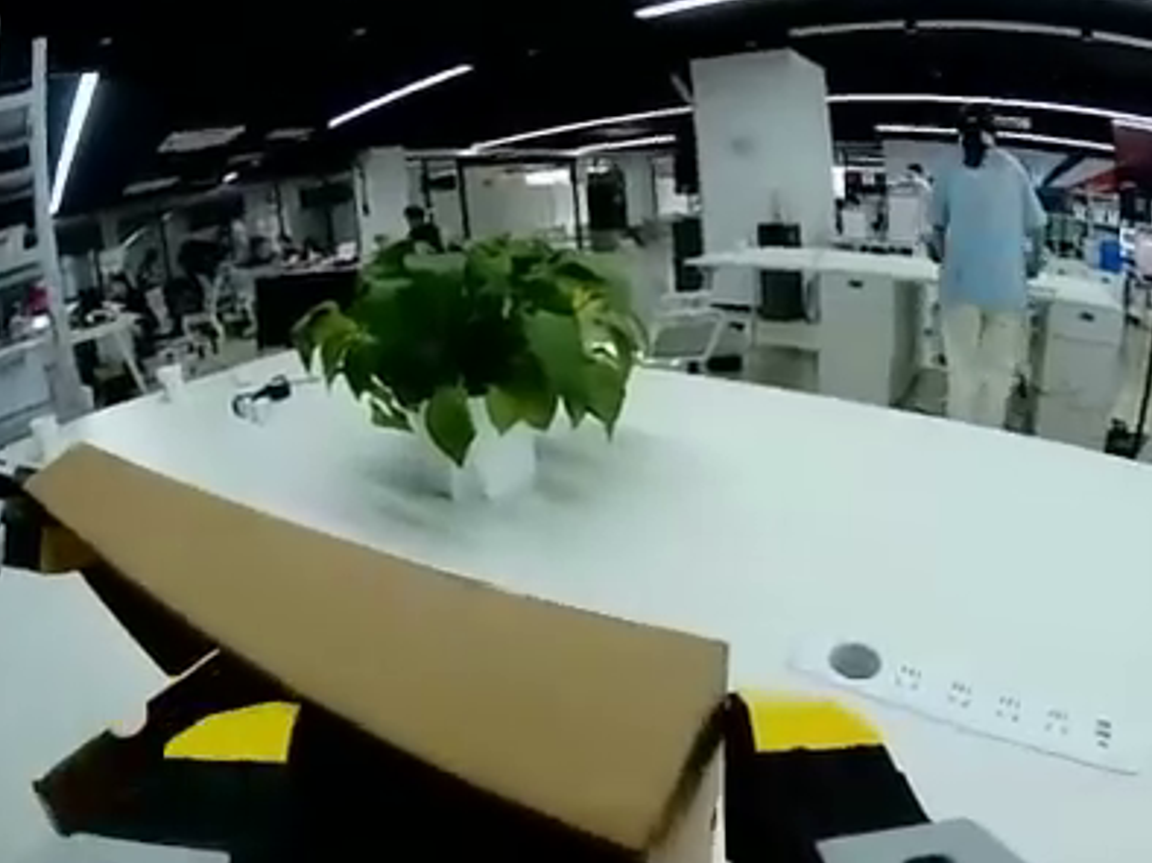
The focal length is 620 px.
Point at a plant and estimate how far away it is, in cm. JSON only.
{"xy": [518, 326], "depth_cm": 58.7}
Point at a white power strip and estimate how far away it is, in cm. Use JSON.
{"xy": [913, 680], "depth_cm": 34.3}
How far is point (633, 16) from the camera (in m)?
3.892
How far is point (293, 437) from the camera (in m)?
0.970
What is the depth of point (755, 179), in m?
4.811
